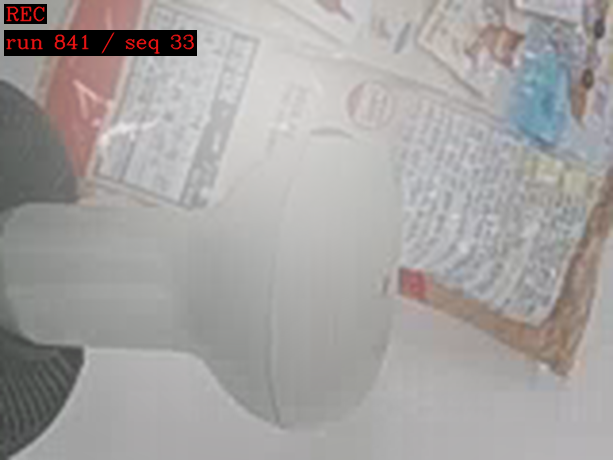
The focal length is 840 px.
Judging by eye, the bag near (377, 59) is 265 millimeters from the camera.
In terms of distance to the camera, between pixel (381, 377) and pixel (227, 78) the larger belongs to pixel (381, 377).
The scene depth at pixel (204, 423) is 296 millimeters.
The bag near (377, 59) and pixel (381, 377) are 123 millimeters apart.
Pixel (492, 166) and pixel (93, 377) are 154 millimeters apart.
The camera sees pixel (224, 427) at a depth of 298 millimeters.
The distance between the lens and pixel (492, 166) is 284 millimeters.
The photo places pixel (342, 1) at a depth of 262 millimeters.
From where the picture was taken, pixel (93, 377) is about 285 millimeters away.
